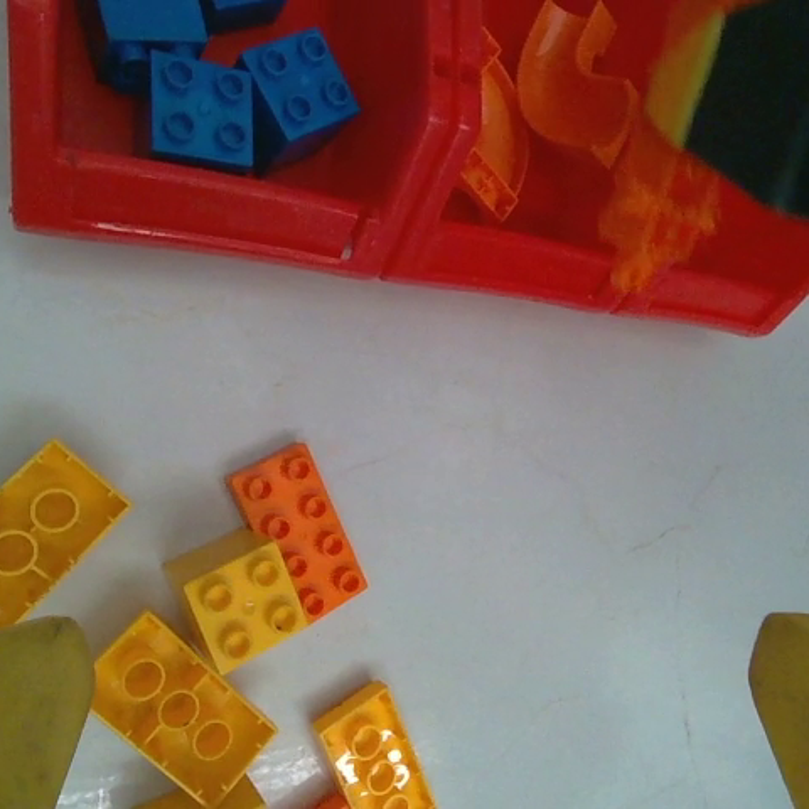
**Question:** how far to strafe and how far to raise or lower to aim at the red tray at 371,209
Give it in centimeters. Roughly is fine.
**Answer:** Left 2 cm; up 3 cm.

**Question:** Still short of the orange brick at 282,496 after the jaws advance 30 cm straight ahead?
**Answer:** Nope.

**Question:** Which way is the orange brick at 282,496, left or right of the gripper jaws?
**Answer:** Left.

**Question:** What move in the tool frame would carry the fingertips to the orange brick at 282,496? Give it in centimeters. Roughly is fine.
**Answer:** Left 5 cm; down 6 cm; forward 14 cm.

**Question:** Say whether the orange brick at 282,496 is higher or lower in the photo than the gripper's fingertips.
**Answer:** Higher.

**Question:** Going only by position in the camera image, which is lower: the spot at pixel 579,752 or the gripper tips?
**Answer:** The spot at pixel 579,752.

